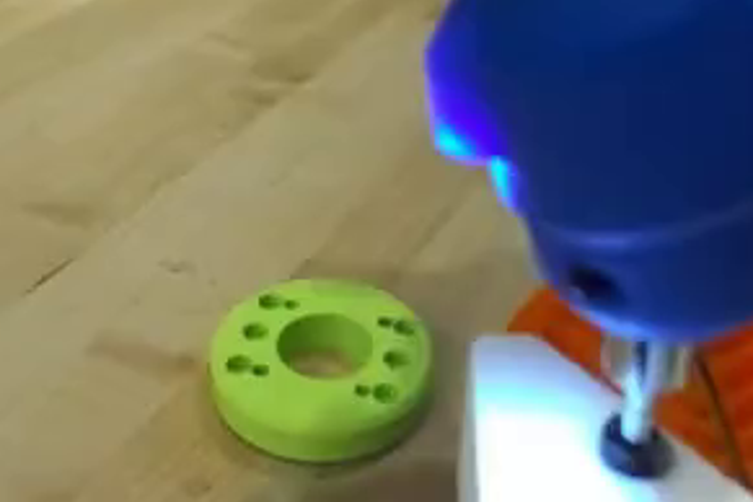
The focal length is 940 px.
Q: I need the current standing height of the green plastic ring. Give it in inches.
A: 0.8 in.
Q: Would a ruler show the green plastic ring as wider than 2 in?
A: Yes.
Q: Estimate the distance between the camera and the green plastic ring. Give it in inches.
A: 15.0 in.
